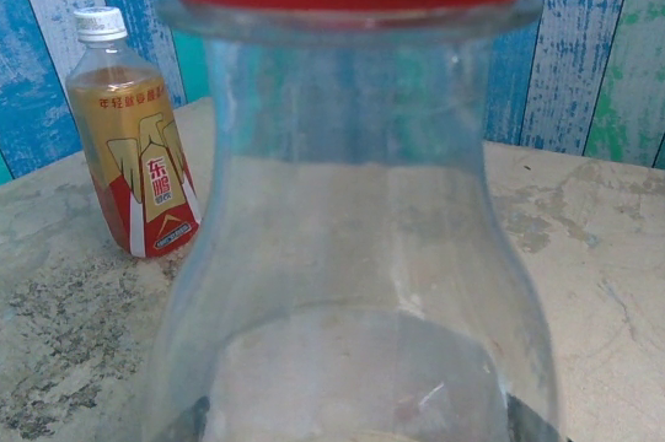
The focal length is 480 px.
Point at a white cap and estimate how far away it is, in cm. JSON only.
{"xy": [100, 23], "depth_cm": 31.5}
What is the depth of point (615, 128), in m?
0.577
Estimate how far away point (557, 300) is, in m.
0.350
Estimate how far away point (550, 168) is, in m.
0.529
